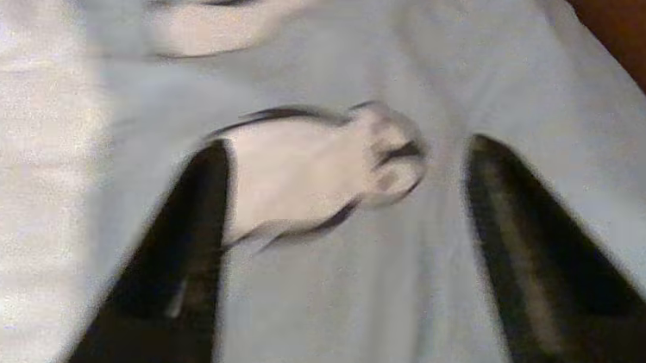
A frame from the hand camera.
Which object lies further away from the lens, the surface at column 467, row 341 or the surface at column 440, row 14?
the surface at column 440, row 14

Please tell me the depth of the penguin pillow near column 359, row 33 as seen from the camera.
11.9 in

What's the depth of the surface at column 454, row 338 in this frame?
10.1 in

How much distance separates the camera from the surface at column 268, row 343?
9.5 in

